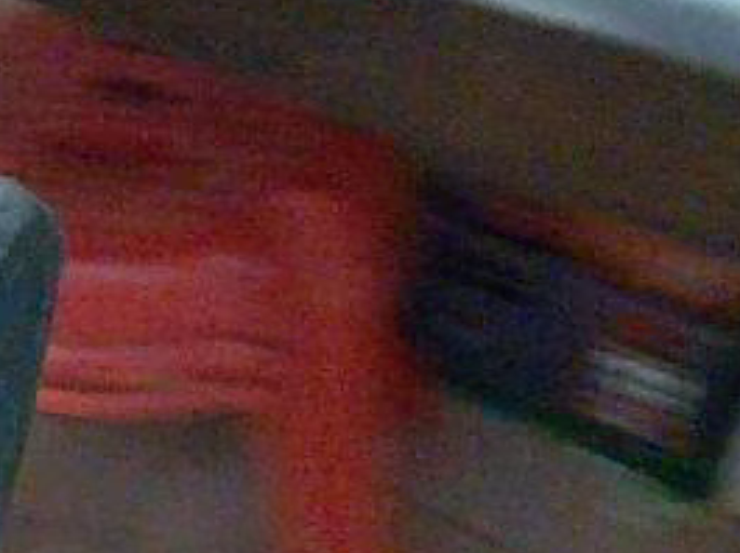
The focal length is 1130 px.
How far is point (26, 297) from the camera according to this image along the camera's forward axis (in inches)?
3.61

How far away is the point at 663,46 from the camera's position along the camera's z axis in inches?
9.05

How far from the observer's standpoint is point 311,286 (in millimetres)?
575

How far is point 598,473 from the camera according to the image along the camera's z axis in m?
1.01

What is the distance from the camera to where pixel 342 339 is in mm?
600

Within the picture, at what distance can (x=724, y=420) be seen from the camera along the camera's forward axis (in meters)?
0.95

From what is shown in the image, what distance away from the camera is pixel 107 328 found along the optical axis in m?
0.55

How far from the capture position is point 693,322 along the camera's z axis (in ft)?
2.96

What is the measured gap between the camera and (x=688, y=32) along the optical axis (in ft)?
0.74
